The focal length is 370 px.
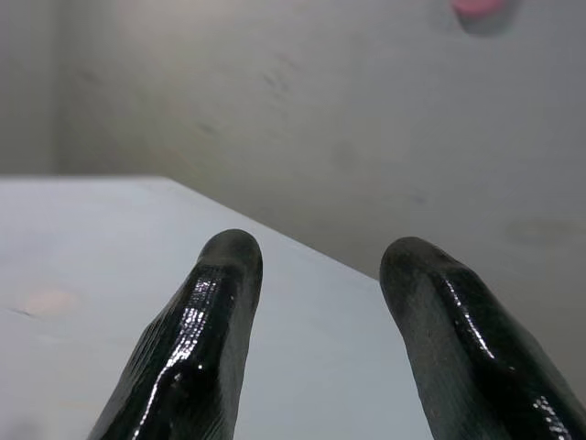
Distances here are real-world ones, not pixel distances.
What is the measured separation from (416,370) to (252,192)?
2.643 feet

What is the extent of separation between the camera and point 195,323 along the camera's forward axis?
61 mm

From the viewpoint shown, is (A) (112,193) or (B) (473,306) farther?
(A) (112,193)

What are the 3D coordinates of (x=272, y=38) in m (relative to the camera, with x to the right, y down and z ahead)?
(-0.054, -0.389, 0.805)

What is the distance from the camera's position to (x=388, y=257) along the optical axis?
3.91 inches

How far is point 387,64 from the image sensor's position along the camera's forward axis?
2.370ft

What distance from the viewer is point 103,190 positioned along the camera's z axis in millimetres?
770

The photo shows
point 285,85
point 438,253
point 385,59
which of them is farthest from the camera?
point 285,85

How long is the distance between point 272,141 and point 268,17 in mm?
265

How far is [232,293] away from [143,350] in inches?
0.67

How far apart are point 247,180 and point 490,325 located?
833 mm

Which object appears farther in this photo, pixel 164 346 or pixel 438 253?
pixel 438 253

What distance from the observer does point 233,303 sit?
0.067 m

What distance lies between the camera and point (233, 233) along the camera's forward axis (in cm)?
9.7

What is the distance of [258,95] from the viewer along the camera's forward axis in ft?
2.740

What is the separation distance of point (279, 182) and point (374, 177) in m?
0.210

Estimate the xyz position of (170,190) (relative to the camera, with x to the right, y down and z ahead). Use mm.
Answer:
(-253, -57, 747)

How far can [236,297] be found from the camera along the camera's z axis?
0.069m

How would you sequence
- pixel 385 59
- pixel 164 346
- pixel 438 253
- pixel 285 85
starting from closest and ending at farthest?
pixel 164 346 → pixel 438 253 → pixel 385 59 → pixel 285 85

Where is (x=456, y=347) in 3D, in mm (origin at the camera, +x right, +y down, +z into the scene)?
(27, 22, 64)

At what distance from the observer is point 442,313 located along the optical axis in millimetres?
69

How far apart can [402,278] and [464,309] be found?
0.080 ft

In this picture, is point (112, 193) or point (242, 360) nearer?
point (242, 360)
